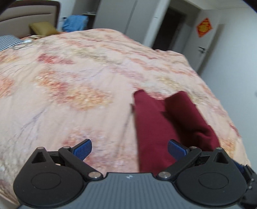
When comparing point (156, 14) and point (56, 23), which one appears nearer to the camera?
point (56, 23)

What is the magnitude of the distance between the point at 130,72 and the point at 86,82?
0.24 meters

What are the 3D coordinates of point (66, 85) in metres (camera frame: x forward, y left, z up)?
(0.329, 0.200, 0.083)

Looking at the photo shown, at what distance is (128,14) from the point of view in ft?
6.73

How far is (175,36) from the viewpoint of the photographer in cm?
343.5

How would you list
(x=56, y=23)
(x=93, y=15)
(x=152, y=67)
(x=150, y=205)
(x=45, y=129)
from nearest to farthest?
(x=150, y=205), (x=45, y=129), (x=152, y=67), (x=56, y=23), (x=93, y=15)

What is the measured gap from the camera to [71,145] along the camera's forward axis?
20.9 centimetres

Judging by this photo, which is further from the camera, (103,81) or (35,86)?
(103,81)

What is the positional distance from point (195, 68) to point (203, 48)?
0.47 m

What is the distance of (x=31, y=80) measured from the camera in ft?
0.92

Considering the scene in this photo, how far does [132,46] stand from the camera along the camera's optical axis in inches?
43.59

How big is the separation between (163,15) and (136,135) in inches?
115.71

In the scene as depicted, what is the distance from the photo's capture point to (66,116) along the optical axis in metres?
0.25

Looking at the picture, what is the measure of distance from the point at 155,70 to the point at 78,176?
711mm

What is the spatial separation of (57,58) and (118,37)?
111.9cm

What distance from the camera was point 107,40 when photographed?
1051 mm

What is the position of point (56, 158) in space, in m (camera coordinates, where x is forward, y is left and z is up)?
(0.082, 0.062, -0.039)

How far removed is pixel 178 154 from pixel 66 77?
401 millimetres

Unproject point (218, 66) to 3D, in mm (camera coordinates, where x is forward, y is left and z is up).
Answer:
(1712, -1727, 878)

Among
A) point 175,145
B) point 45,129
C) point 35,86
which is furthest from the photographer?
point 35,86

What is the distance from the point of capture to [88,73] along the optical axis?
424mm

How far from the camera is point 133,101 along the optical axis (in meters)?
0.38

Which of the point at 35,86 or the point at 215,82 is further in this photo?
the point at 215,82
